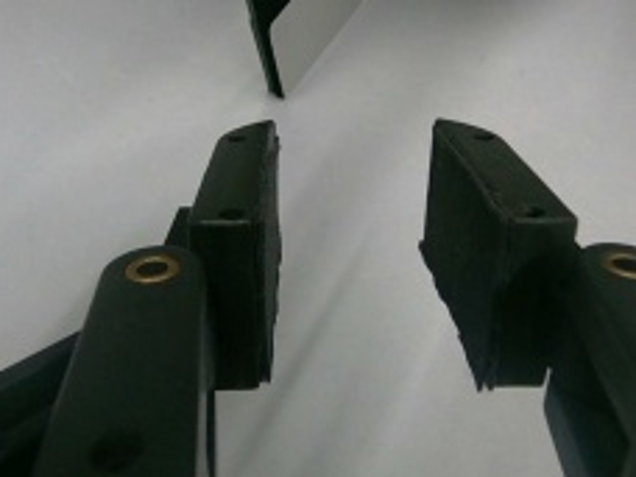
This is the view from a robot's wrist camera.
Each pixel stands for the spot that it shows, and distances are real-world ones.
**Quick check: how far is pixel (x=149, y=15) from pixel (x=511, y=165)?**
12.4 centimetres

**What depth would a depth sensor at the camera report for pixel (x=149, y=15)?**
17.1 centimetres

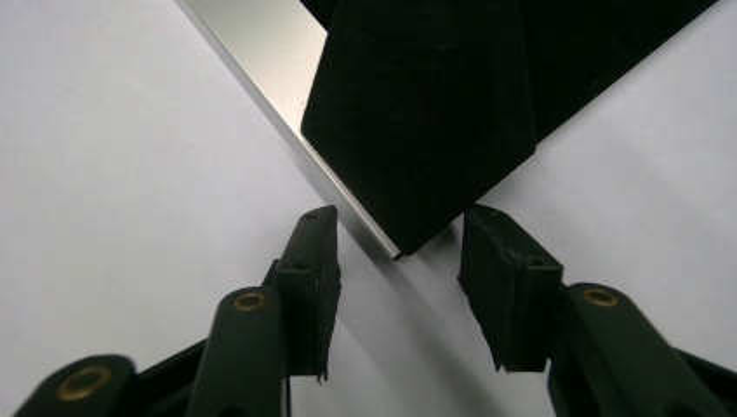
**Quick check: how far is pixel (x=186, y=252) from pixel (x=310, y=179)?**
4.3 centimetres

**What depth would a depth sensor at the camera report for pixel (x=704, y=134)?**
11.7 centimetres

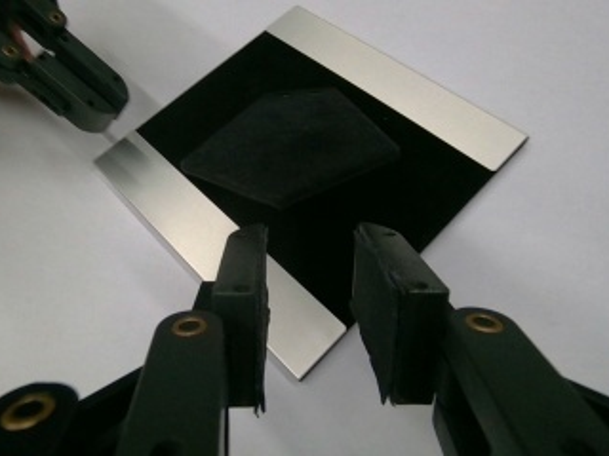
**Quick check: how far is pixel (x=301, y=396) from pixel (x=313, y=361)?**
1.4 centimetres

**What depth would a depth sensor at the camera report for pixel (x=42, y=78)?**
17.9 centimetres

